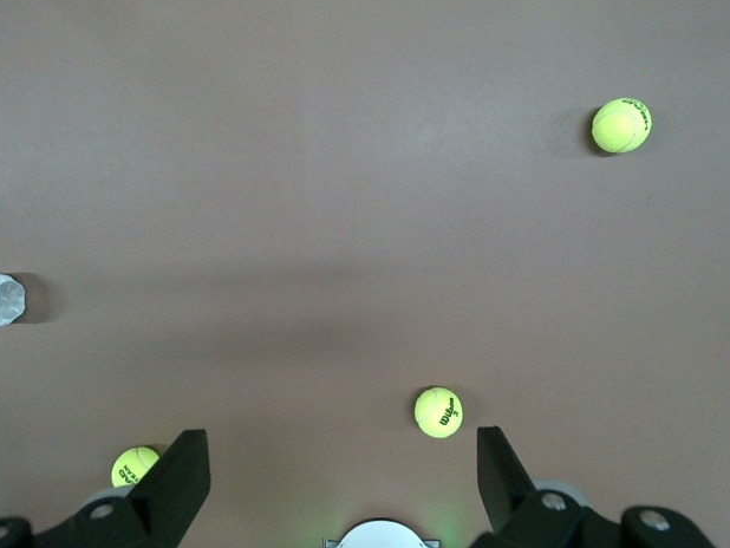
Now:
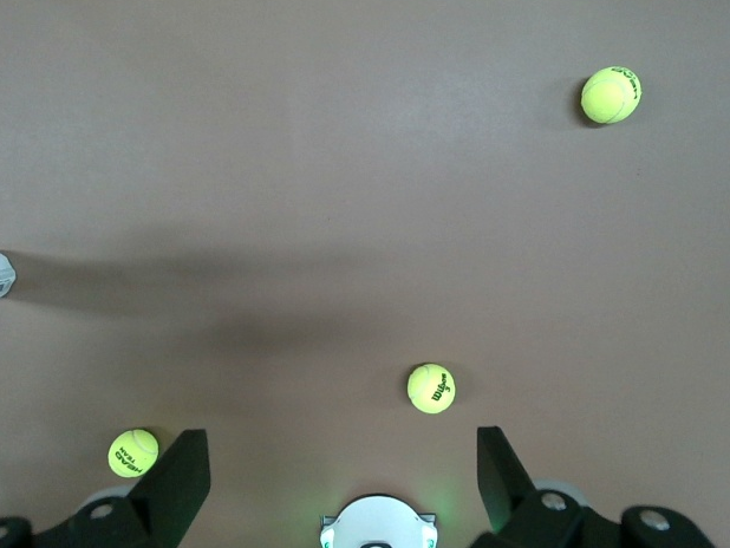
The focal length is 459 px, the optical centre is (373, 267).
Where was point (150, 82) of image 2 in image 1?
[168, 103]
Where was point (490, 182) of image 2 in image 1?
[501, 208]
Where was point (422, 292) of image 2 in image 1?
[431, 315]
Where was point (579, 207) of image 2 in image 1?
[588, 234]
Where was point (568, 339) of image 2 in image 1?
[577, 365]
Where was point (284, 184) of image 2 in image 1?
[296, 206]
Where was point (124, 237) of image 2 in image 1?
[136, 255]
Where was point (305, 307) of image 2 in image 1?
[314, 328]
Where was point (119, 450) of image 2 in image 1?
[123, 468]
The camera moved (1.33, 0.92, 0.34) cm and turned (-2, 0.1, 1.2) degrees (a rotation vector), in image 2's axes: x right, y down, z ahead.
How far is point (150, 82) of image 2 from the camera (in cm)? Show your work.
Same point in image 1: (168, 103)
Lens distortion: small
Without the rotation = (168, 103) rotated by (2, -0.1, -1.2) degrees = (161, 89)
Shift in x = 161 - 150 = 11 px
Pixels from centre = 161 - 373 = -212 px
Depth = (focal length * move right - pixels from centre * move ahead) / shift = (459 * 1.33 - (-212) * 0.34) / 11 = (610.47 - (-72.08)) / 11 = 682.55 / 11 = 62.0 cm
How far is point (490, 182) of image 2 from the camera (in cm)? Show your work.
Same point in image 1: (501, 208)
Lens distortion: small
Without the rotation = (501, 208) rotated by (2, -0.1, -1.2) degrees = (499, 189)
Shift in x = 499 - 490 = 9 px, too small to triangulate
Depth ≈ 62.8 cm
